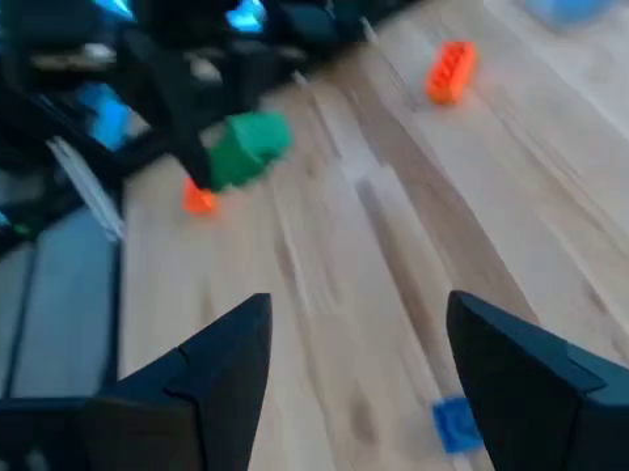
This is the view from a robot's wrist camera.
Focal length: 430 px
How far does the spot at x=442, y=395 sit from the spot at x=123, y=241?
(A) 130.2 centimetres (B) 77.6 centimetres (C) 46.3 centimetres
C
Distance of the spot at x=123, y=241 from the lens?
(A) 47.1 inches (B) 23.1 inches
B
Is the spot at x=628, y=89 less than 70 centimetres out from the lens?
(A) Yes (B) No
A
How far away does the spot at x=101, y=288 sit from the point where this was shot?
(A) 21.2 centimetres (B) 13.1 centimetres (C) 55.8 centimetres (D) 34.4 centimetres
C
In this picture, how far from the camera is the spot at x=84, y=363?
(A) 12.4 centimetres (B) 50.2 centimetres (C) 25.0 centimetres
B
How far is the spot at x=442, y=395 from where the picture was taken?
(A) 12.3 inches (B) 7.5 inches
A
